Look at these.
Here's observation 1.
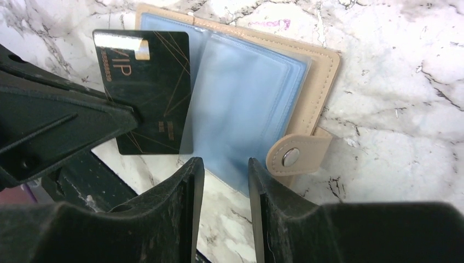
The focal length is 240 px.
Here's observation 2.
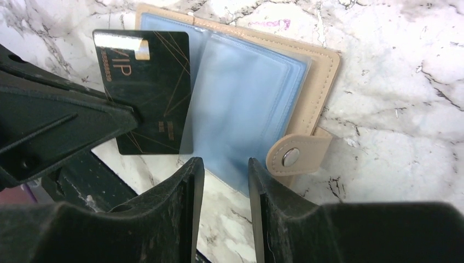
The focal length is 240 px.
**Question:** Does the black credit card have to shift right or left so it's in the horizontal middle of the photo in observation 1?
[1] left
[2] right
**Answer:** 2

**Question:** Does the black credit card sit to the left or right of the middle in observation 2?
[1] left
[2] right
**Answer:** 1

